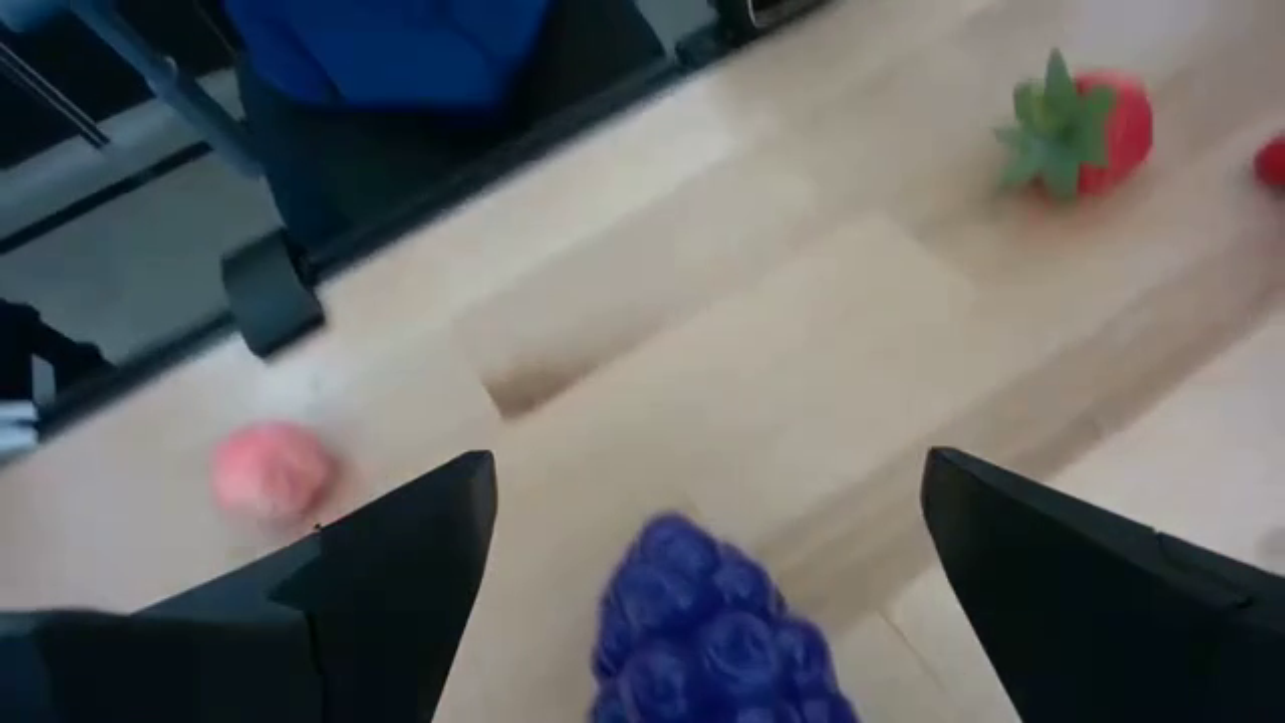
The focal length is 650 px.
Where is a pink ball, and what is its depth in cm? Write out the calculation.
Pixel: (274, 464)
Endpoints: (275, 422), (275, 521)
Size in pixels = 521 - 422 = 99 px
Actual size ≈ 2.6 cm
Distance from the camera = focal length × actual size / size in pixels = 650 × 2.6 / 99 = 17.1 cm
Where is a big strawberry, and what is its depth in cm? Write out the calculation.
Pixel: (1077, 139)
Endpoints: (1016, 112), (1144, 158)
Size in pixels = √((1144 - 1016)² + (158 - 112)²) = 136 px
Actual size ≈ 3.7 cm
Distance from the camera = focal length × actual size / size in pixels = 650 × 3.7 / 136 = 17.7 cm
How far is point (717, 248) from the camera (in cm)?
20.2
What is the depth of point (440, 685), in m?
0.087
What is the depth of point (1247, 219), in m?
0.176
